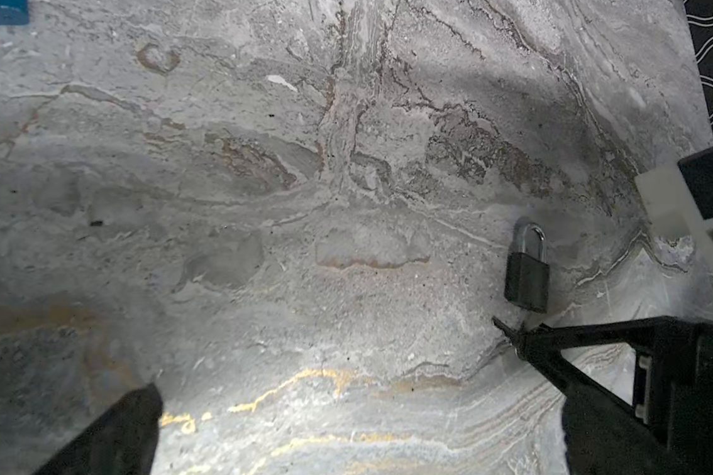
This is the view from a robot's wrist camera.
Would a gripper entering from the right border of the photo reach the dark padlock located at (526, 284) sooner than one entering from the left border?
yes
If someone looks at this photo as it is, which side, left or right, should they search for the dark padlock?
right
